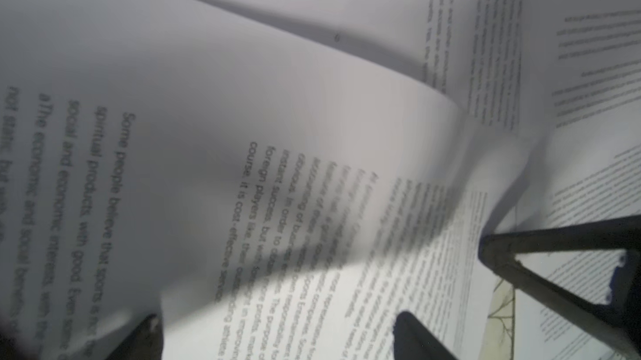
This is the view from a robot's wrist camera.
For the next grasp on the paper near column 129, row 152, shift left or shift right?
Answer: Easy: left.
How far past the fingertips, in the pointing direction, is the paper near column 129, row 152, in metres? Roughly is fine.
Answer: That'd be 0.02 metres.
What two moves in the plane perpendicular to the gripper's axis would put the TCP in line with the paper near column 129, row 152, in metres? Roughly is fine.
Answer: The gripper should go 0.04 metres left and 0.05 metres up.
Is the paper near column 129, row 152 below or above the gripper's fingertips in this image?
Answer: In the image, the paper near column 129, row 152 is above the gripper's fingertips.
